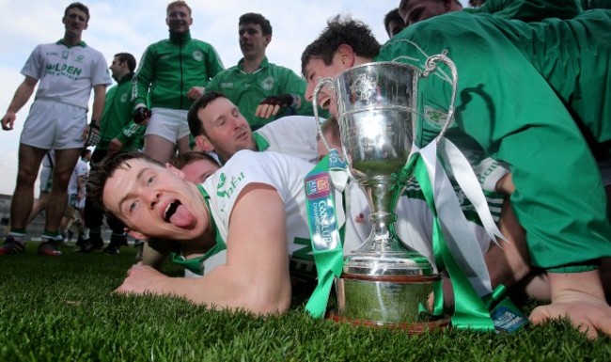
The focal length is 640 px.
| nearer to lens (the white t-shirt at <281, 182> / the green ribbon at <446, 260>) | The green ribbon. |
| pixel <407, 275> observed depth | 4 ft. |
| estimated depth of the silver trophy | 4 ft. |
